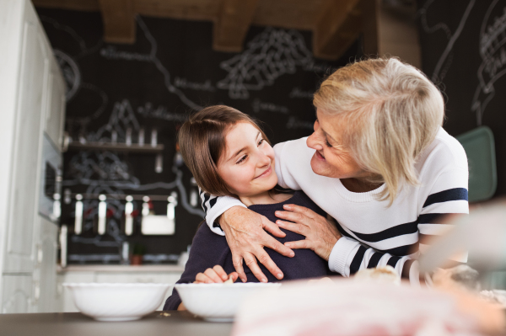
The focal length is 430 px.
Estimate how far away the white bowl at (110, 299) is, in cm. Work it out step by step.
Edges: (63, 284), (170, 285)
Real size ≈ 15.0 cm
Size in pixels = √((170 - 63)² + (285 - 284)²) = 107 px
Depth = focal length × real size / size in pixels = 430 × 15.0 / 107 = 60.3 cm
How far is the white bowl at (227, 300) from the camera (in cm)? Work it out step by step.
Edges: (173, 286), (280, 285)
Real size ≈ 14.5 cm
Size in pixels = √((280 - 173)² + (286 - 285)²) = 107 px
Depth = focal length × real size / size in pixels = 430 × 14.5 / 107 = 58.3 cm
